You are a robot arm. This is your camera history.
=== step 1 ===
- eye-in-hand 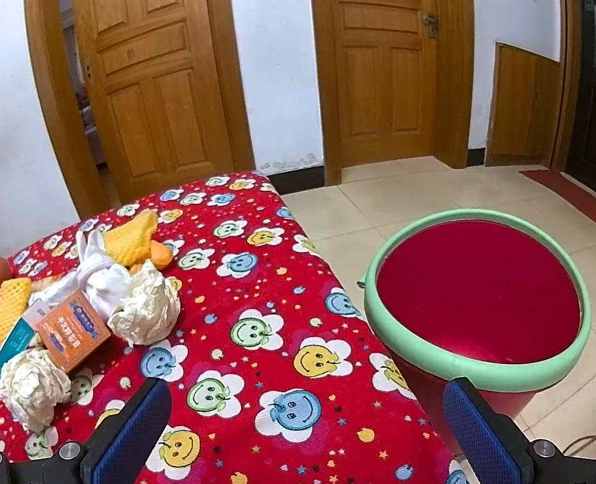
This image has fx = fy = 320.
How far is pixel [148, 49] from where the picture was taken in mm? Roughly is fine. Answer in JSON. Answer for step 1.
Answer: {"result_mm": 1353}
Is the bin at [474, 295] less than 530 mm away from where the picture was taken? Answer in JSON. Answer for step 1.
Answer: {"result": true}
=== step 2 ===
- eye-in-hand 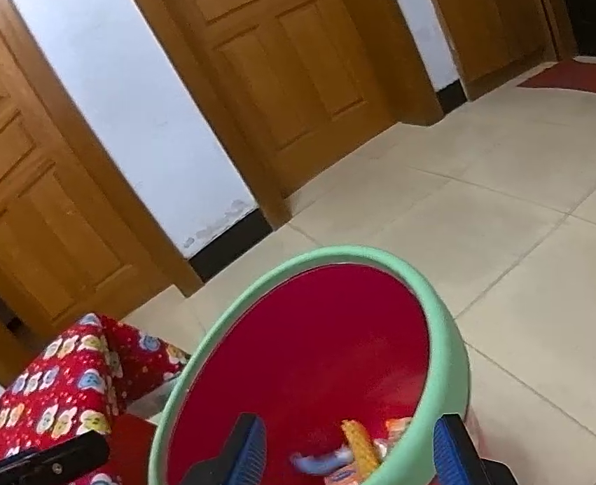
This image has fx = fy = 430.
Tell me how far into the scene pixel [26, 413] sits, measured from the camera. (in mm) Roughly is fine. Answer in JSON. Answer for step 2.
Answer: {"result_mm": 405}
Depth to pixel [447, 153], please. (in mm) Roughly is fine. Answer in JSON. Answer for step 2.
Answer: {"result_mm": 1619}
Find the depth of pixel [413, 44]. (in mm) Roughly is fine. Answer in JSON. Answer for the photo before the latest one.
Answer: {"result_mm": 1625}
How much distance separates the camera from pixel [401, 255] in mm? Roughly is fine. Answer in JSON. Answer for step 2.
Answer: {"result_mm": 1240}
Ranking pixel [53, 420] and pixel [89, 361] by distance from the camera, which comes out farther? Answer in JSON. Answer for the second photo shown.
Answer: {"result": "pixel [89, 361]"}
